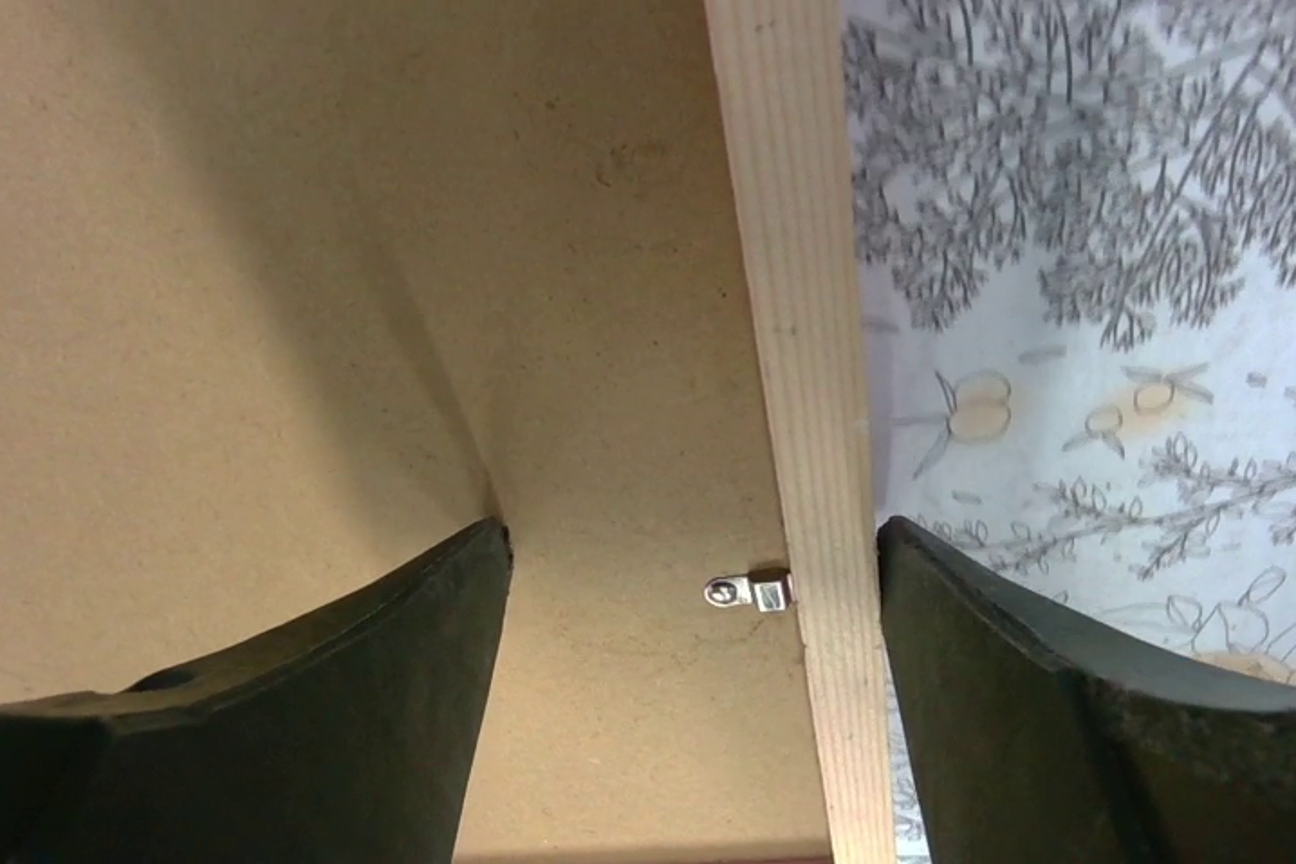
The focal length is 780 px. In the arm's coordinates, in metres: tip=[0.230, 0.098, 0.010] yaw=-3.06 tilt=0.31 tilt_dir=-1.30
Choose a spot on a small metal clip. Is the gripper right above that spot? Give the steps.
Small metal clip: pixel (760, 588)
Spot straight below the gripper: (687, 531)
Gap right in the picture ≈ 0.015 m
Gap up in the picture ≈ -0.015 m
Picture right, in the arm's axes = (cos(yaw), sin(yaw)) = (cos(-3.06), sin(-3.06)) = (-0.997, -0.082)
Picture up, in the arm's axes = (-sin(yaw), cos(yaw)) = (0.082, -0.997)
Move = gap right × picture right + gap up × picture up = 0.015 × (-0.997, -0.082) + (-0.015) × (0.082, -0.997) = (-0.016, 0.014) m
Target = tip + move = (0.230, 0.098) + (-0.016, 0.014) = (0.214, 0.112) m
Distance to move = √((-0.016)² + 0.014²) = 0.021 m
Lined up (within 0.02 m)? 0.021 ≥ 0.02, so no
